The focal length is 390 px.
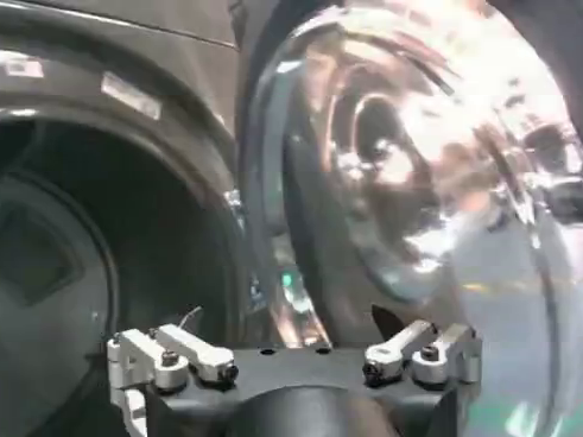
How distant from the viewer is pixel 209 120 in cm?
48.9

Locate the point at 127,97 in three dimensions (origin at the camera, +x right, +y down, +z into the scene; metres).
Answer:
(-0.183, -0.135, 0.430)

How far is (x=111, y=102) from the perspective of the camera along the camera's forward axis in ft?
1.37

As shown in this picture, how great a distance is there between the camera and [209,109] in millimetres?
486

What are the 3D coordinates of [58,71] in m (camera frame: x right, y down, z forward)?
(-0.224, -0.141, 0.366)

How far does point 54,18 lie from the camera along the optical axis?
37.1cm

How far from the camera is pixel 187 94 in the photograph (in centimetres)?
47.3

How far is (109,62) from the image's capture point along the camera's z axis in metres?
0.41

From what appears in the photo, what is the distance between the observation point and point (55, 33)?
1.213ft

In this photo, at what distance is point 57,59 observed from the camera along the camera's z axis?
367 millimetres

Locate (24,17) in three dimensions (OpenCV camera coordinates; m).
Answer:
(-0.247, -0.186, 0.349)

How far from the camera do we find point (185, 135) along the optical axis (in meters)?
0.48
